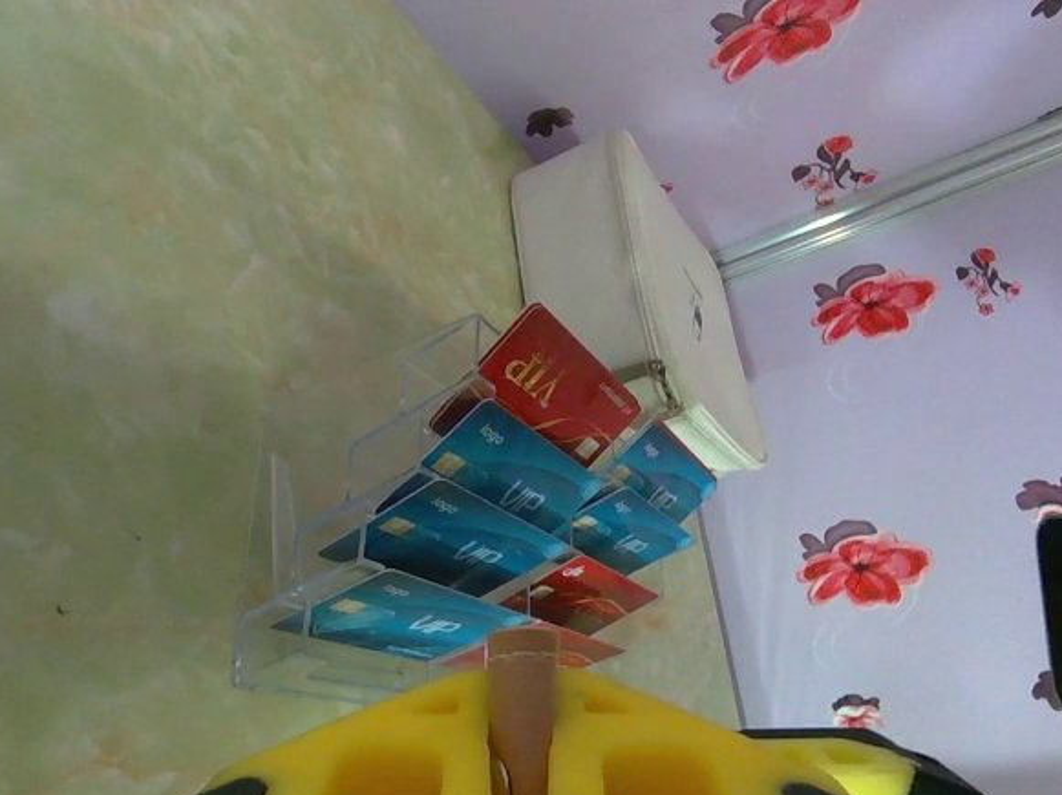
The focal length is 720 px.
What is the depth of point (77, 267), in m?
0.221
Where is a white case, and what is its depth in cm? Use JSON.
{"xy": [611, 256], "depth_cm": 47.8}
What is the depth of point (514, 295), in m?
0.503
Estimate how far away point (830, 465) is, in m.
0.747
